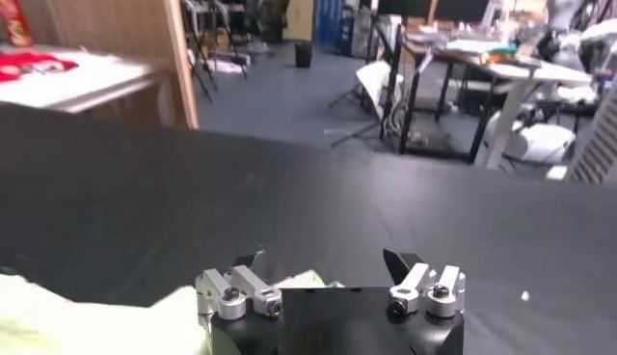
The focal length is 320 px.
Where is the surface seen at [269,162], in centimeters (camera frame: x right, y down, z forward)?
(-6.1, -2.9, 47.3)

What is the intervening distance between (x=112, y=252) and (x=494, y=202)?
44.5cm

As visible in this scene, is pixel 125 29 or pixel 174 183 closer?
pixel 174 183

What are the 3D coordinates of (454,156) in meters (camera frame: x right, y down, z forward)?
(1.080, -0.190, 2.369)

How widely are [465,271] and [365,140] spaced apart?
2.301 meters

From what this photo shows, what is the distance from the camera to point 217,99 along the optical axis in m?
3.380

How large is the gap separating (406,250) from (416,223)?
0.172ft

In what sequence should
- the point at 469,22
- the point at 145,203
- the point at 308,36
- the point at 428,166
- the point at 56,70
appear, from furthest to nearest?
1. the point at 308,36
2. the point at 469,22
3. the point at 56,70
4. the point at 428,166
5. the point at 145,203

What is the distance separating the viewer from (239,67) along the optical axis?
4.641 meters

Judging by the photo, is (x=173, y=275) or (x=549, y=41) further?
(x=549, y=41)

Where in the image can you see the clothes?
[96,327]

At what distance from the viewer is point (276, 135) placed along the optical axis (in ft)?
8.633

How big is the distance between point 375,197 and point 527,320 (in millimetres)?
200

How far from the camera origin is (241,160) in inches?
18.70

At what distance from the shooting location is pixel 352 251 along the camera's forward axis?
321mm

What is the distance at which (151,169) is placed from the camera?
0.441 metres

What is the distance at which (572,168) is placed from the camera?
1154 mm

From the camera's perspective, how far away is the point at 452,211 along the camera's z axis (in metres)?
0.387
